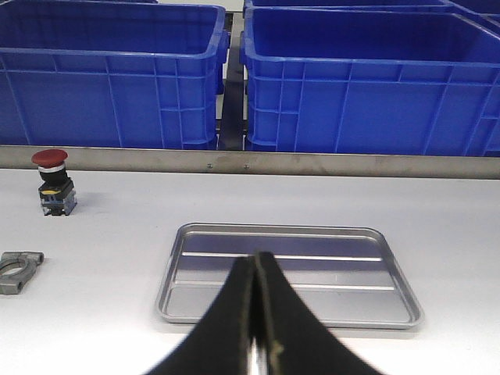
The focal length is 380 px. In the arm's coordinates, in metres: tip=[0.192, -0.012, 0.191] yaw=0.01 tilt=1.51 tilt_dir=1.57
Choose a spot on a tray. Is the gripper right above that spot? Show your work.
Tray: pixel (344, 271)
Going straight down, the gripper lands: below the image
Error right in the image ≈ 0.102 m
Error up in the image ≈ 0.231 m
Image right, in the arm's axes = (cos(yaw), sin(yaw)) = (cos(0.01), sin(0.01)) = (1.000, 0.010)
Image up, in the arm's axes = (-sin(yaw), cos(yaw)) = (-0.010, 1.000)
Move = error right × image right + error up × image up = 0.102 × (1.000, 0.010) + 0.231 × (-0.010, 1.000) = (0.100, 0.232) m
New position = tip + move = (0.192, -0.012) + (0.100, 0.232) = (0.292, 0.220) m
Length of the move = √(0.100² + 0.232²) = 0.253 m
Lined up (within 0.02 m)? 0.253 ≥ 0.02, so no
